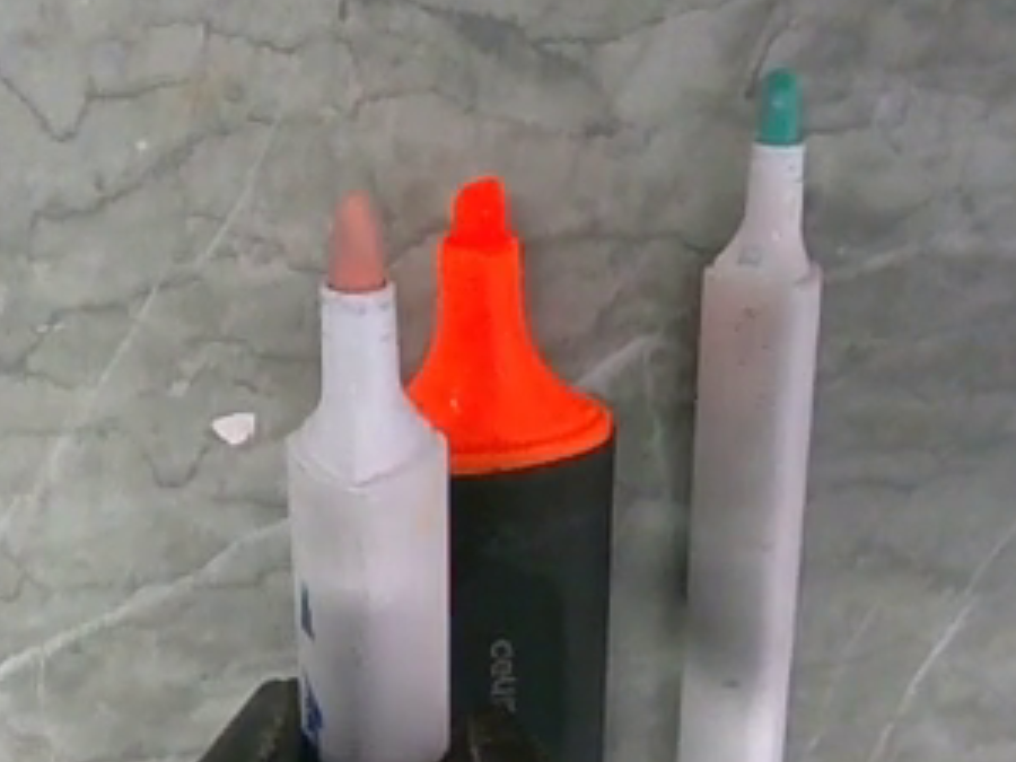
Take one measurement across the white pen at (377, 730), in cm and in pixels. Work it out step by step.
Actual size ≈ 1.3 cm
Edges: (305, 732), (447, 729)
Size in the image = √((447 − 305)² + (732 − 729)²) = 142 px
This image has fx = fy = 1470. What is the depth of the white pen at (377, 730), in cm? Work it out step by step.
Distance from the camera = focal length × actual size / size in the image = 1470 × 1.3 / 142 = 13.5 cm
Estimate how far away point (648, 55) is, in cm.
14.8
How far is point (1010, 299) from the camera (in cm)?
16.8
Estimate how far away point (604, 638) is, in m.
0.164
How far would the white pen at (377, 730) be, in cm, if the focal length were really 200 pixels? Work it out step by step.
Distance from the camera = focal length × actual size / size in the image = 200 × 1.3 / 142 = 1.8 cm
